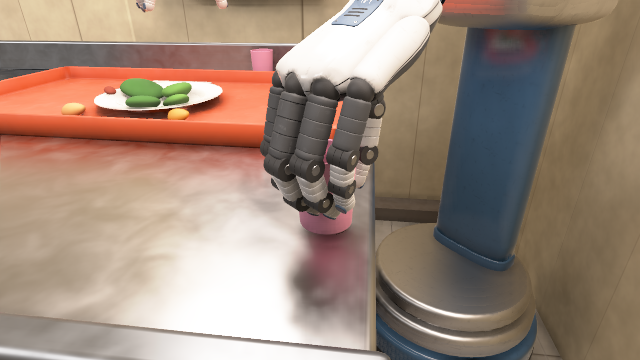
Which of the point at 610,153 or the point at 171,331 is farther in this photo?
the point at 610,153

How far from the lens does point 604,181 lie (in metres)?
1.126

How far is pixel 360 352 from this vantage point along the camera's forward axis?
25.4cm

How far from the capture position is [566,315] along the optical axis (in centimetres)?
129.1

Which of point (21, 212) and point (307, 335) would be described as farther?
point (21, 212)

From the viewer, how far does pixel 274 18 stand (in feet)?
6.036

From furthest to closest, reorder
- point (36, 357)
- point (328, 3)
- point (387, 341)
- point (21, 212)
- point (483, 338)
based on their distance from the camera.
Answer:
point (328, 3)
point (387, 341)
point (483, 338)
point (21, 212)
point (36, 357)

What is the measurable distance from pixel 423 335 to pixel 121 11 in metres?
2.034

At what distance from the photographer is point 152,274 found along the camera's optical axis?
0.355 m

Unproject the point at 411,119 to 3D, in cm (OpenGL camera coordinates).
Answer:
(48.0, 31.8, -197.3)

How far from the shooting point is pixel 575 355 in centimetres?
122.7

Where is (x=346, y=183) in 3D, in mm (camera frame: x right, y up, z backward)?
(21, -3, -302)

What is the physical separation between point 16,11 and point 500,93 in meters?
2.396

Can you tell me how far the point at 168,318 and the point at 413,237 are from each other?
1.242m

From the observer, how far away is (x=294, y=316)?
30.8 centimetres

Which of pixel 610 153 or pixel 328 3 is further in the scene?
pixel 328 3

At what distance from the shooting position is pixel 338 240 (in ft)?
1.323

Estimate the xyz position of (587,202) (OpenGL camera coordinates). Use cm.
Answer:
(85.8, -7.2, -120.5)

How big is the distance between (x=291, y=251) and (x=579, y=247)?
123.5 cm

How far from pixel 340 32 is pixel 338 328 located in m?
0.239

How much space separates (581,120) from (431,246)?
25.92 inches

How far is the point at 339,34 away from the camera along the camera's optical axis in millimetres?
307

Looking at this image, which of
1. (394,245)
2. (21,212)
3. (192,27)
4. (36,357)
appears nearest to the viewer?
(36,357)
